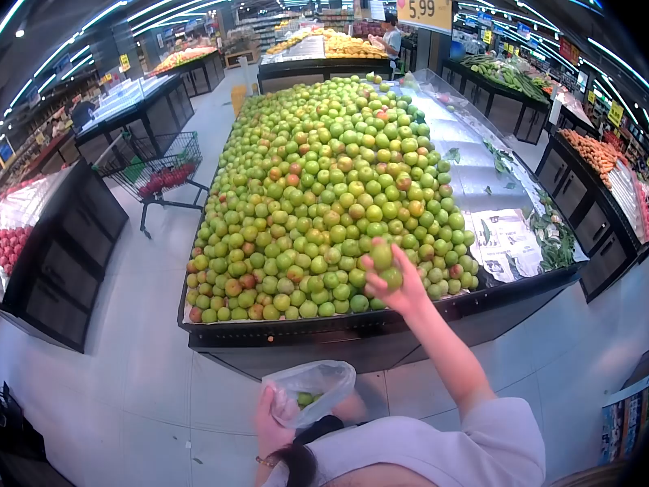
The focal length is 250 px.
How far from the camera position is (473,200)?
28.65 inches

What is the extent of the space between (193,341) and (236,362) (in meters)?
0.329

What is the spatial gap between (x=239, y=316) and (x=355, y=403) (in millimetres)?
1006

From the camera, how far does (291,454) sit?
0.704ft

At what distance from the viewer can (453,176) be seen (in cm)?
76.3

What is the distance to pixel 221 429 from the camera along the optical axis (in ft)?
3.406

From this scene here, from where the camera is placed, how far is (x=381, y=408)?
113.4cm

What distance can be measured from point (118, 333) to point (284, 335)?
154.6 centimetres

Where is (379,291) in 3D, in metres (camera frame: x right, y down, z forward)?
(0.085, 0.073, 0.374)

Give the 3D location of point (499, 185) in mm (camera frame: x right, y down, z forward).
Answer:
(659, -219, 748)

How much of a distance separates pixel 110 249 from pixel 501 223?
275.9 centimetres

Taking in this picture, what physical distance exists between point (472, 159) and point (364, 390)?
4.052 feet

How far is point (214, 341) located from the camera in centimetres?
61.0

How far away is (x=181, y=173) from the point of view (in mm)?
1518

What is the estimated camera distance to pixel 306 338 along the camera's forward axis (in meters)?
0.658

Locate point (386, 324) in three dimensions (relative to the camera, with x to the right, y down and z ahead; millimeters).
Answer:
(168, 212, 627)

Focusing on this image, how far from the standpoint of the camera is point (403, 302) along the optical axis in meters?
0.387

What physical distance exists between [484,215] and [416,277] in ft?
1.782
